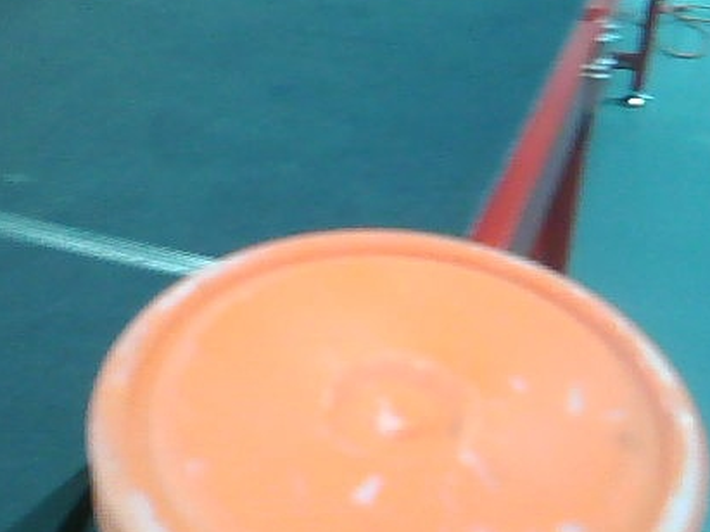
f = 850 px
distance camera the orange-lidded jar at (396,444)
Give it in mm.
About 80 mm.
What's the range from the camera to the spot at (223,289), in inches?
About 3.7 in.
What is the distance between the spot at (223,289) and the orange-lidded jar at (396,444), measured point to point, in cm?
About 2.7 cm.
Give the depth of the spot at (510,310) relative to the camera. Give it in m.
About 0.094 m.
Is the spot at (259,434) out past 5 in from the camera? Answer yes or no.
No.
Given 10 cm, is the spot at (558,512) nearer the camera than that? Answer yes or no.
Yes.
